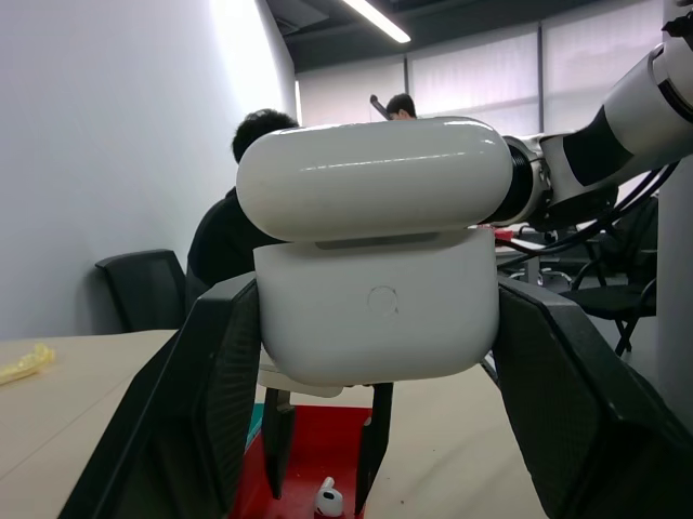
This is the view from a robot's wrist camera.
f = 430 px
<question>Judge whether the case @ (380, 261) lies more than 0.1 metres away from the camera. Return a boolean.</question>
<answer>False</answer>
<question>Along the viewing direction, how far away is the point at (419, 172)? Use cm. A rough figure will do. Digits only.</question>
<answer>8</answer>
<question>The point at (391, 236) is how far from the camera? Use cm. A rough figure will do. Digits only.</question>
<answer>9</answer>
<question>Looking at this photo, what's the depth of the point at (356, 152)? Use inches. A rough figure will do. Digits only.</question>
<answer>3</answer>
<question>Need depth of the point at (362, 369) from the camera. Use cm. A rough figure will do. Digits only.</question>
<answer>9</answer>
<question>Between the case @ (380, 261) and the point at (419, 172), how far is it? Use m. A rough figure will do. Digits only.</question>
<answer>0.02</answer>
